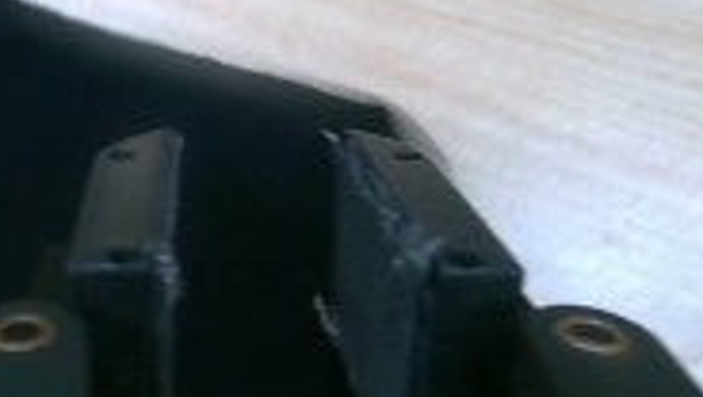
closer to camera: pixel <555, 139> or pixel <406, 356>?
pixel <406, 356>
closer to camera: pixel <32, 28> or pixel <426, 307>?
pixel <426, 307>
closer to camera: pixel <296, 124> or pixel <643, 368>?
pixel <643, 368>
